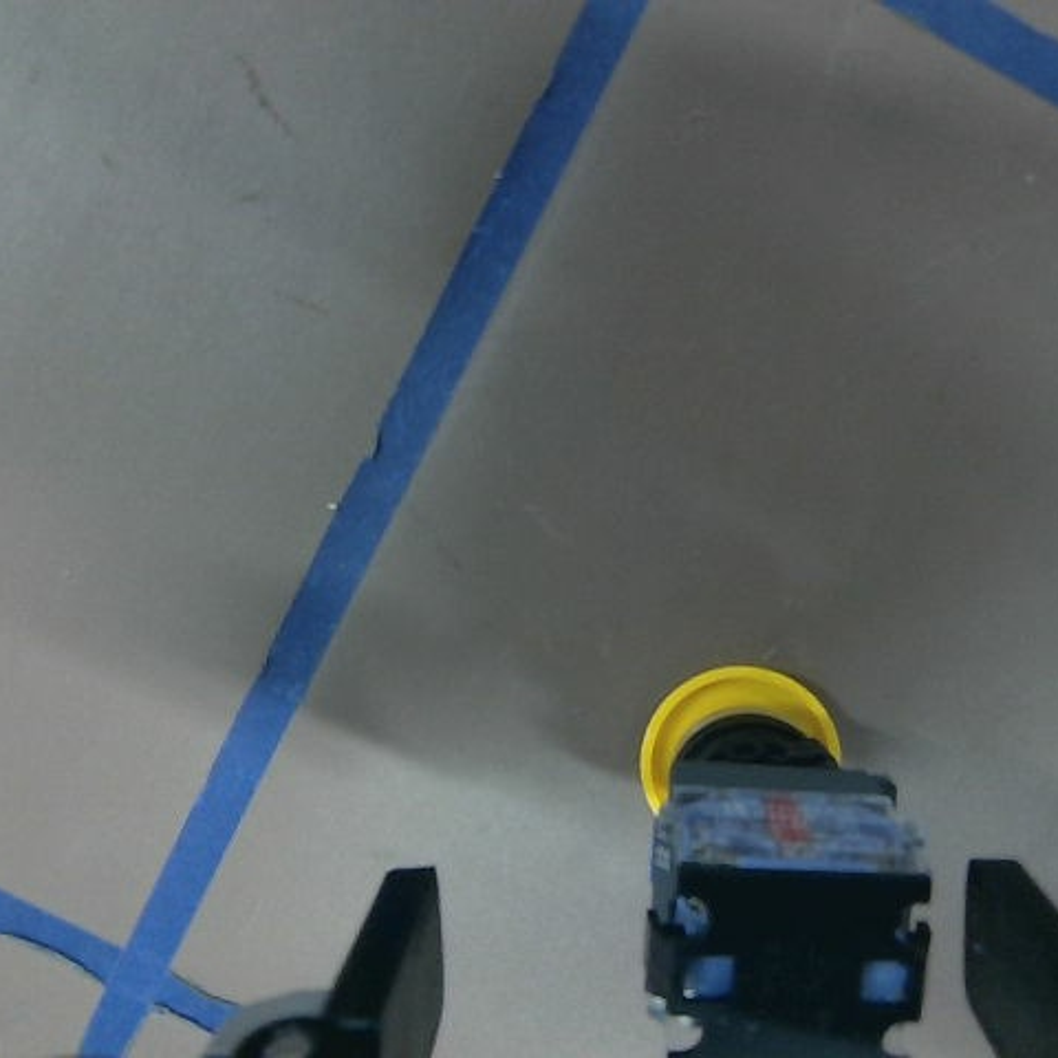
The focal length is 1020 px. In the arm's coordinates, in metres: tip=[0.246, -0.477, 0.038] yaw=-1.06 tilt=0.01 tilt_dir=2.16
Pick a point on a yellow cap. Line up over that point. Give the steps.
Yellow cap: pixel (728, 693)
Going straight down, the gripper lands at: (698, 899)
Offset right in the picture ≈ 0.009 m
Offset up in the picture ≈ 0.022 m
Picture right, in the arm's axes = (cos(yaw), sin(yaw)) = (cos(-1.06), sin(-1.06)) = (0.489, -0.872)
Picture up, in the arm's axes = (-sin(yaw), cos(yaw)) = (0.872, 0.489)
Move = offset right * picture right + offset up * picture up = 0.009 * (0.489, -0.872) + 0.022 * (0.872, 0.489) = (0.024, 0.003) m
Goal = tip + move = (0.246, -0.477) + (0.024, 0.003) = (0.270, -0.474) m
Length of the move = sqrt(0.024^2 + 0.003^2) = 0.024 m
Lined up to begin with (within 0.02 m)? 0.024 >= 0.02, so no
